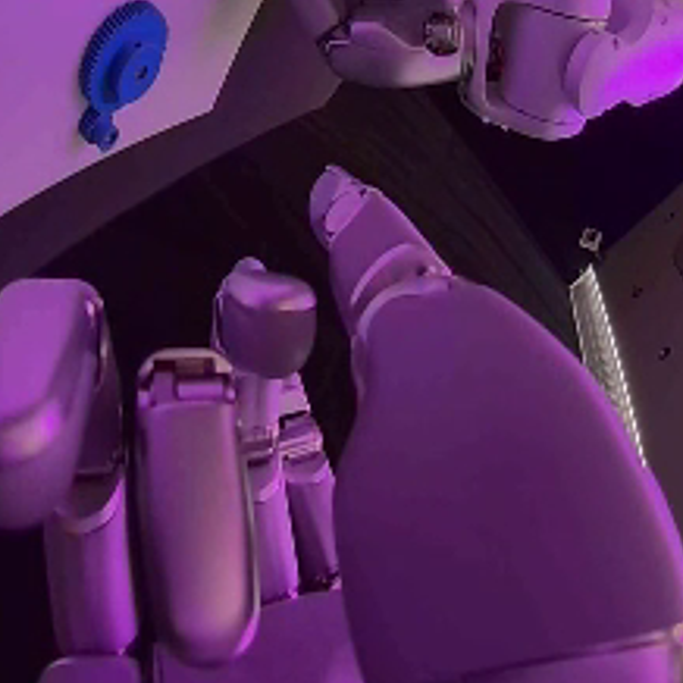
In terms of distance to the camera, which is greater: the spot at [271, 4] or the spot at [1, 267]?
The spot at [271, 4] is more distant.
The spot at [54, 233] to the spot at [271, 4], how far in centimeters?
Around 25.0 cm.
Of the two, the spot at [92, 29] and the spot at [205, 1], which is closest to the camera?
The spot at [92, 29] is nearer the lens.
